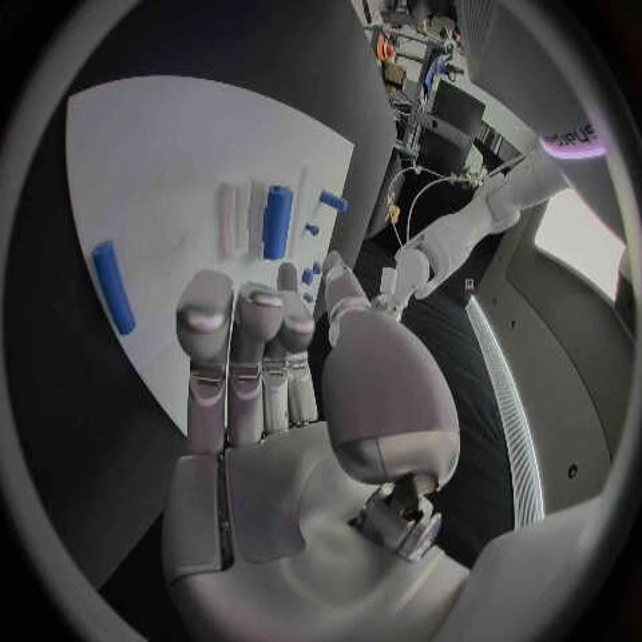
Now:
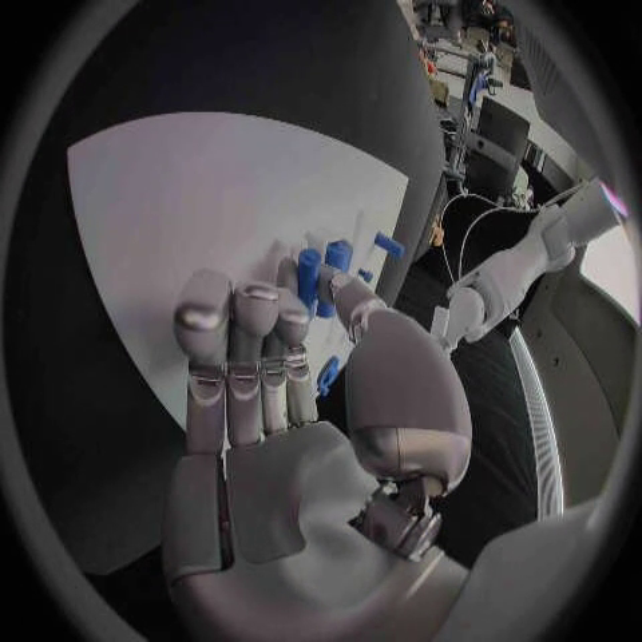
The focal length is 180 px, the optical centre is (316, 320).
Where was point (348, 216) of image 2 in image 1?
[293, 171]
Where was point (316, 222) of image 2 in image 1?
[262, 173]
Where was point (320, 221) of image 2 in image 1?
[266, 172]
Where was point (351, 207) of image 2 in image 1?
[295, 164]
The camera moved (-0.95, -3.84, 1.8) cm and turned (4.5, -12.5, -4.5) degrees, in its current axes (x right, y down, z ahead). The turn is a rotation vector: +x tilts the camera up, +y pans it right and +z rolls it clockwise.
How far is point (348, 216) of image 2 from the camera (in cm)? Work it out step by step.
In image 1: (293, 171)
Lens distortion: too large to triangulate
Estimated depth ≈ 18.4 cm
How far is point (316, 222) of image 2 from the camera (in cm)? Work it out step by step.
In image 1: (262, 173)
Lens distortion: too large to triangulate
Estimated depth ≈ 15.3 cm
